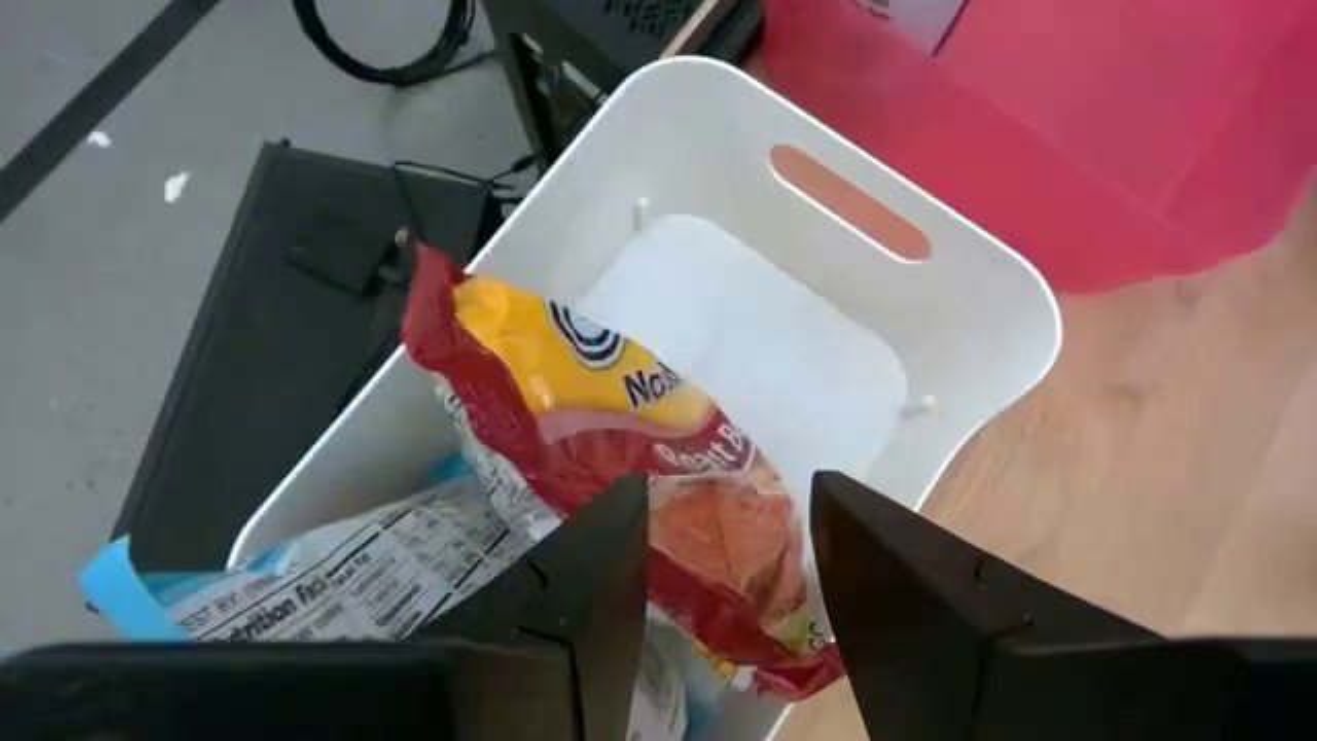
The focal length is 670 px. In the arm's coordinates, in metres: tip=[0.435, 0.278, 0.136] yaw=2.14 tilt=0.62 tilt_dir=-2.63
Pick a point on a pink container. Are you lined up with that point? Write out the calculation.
Pink container: at (1099, 122)
Going straight down, the gripper lands at: (713, 504)
Offset right in the image: about 0.178 m
Offset up in the image: about 0.166 m
Image right, in the arm's axes = (cos(yaw), sin(yaw)) = (cos(2.14), sin(2.14)) = (-0.539, 0.842)
Image up, in the arm's axes = (-sin(yaw), cos(yaw)) = (-0.842, -0.539)
Move = offset right * image right + offset up * image up = 0.178 * (-0.539, 0.842) + 0.166 * (-0.842, -0.539) = (-0.236, 0.060) m
New position = tip + move = (0.435, 0.278) + (-0.236, 0.060) = (0.199, 0.338) m
Length of the move = sqrt((-0.236)^2 + 0.060^2) = 0.244 m
Lined up (within 0.02 m)? 0.244 >= 0.02, so no
